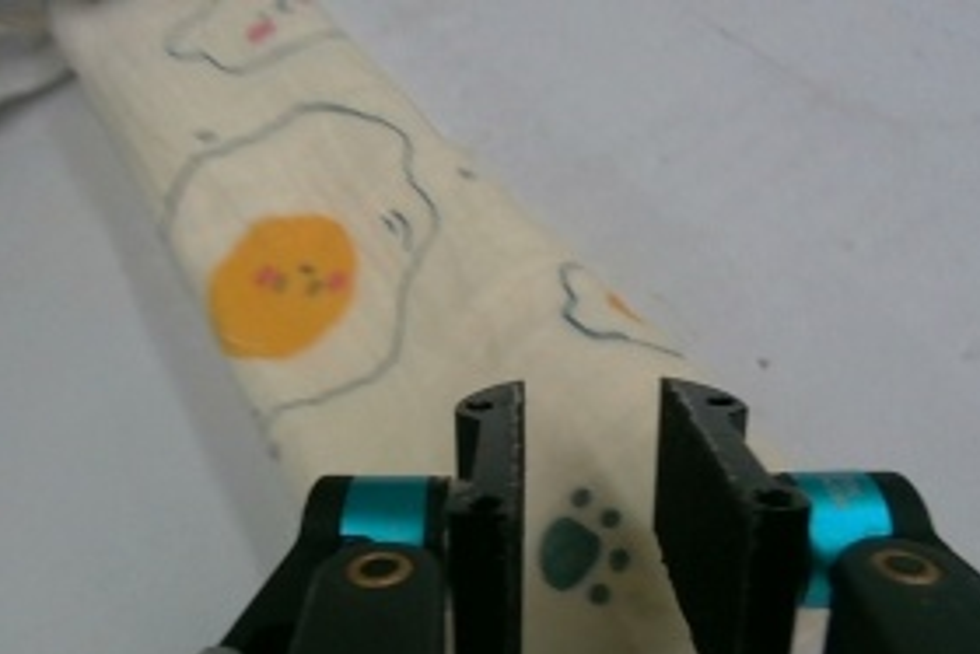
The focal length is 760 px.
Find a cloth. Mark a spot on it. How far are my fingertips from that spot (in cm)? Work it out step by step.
Where the fingertips would meet: at (573, 463), depth ≈ 11.2 cm
Cloth: at (393, 295), depth ≈ 14.4 cm
Forward = object depth − fingertip depth = 14.4 − 11.2 = 3.2 cm
Right of the fingertips ≈ -3.1 cm
Down from the fingertips ≈ -3.0 cm
Straight-line distance = √(forward² + right² + down²) = √(3.2² + (-3.1)² + (-3.0)²) = 5.4 cm
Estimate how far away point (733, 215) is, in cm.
17.2
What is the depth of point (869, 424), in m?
0.139
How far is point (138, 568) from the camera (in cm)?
15.5
